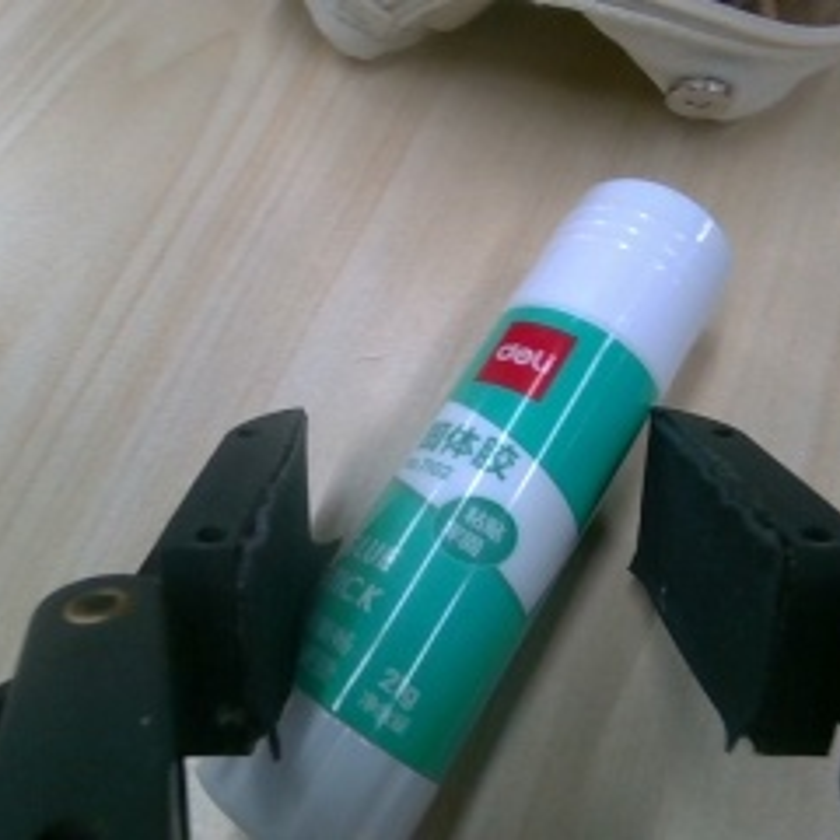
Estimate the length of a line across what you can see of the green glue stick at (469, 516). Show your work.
Physical size ≈ 2.1 cm
Edge pixels: (401, 472), (556, 573)
Apparent size = √((556 − 401)² + (573 − 472)²) = 185 px
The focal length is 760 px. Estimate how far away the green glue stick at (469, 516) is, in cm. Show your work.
Depth = focal length × physical size ÷ apparent size = 760 × 2.1 ÷ 185 = 8.6 cm
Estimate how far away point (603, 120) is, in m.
0.148
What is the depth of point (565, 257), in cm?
9.9
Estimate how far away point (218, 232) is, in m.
0.141
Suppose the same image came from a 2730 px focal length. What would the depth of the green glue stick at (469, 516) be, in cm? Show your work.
Depth = focal length × physical size ÷ apparent size = 2730 × 2.1 ÷ 185 = 31.0 cm
